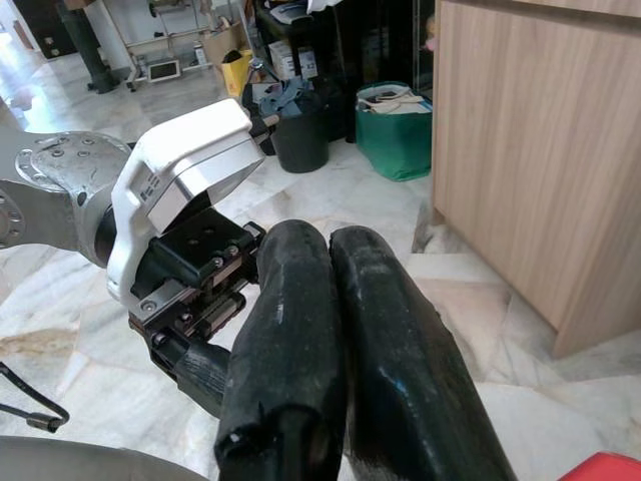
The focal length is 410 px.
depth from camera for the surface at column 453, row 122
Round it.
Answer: 106 centimetres.
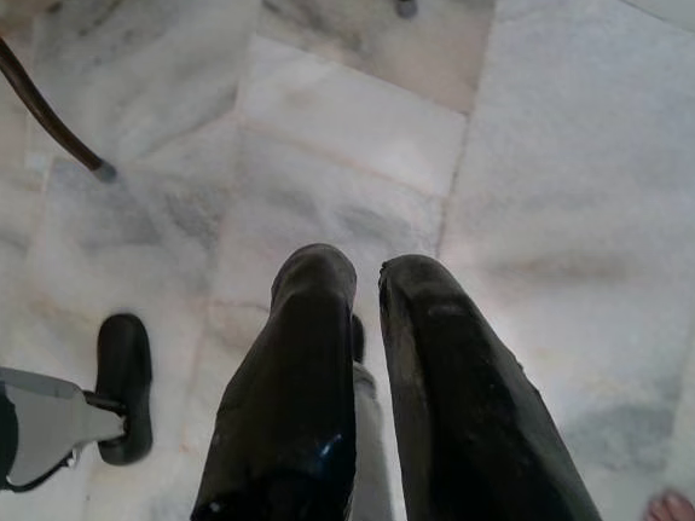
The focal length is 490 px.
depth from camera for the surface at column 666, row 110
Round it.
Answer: 63 centimetres.
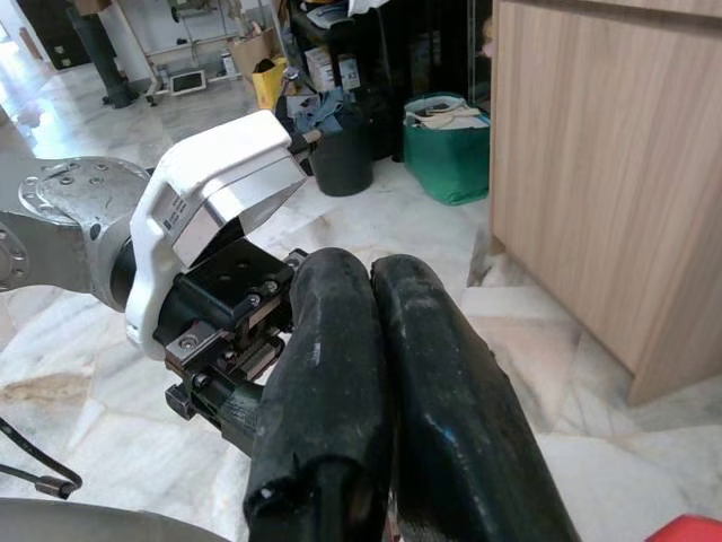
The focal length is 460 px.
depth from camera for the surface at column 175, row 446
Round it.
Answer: 103 centimetres.
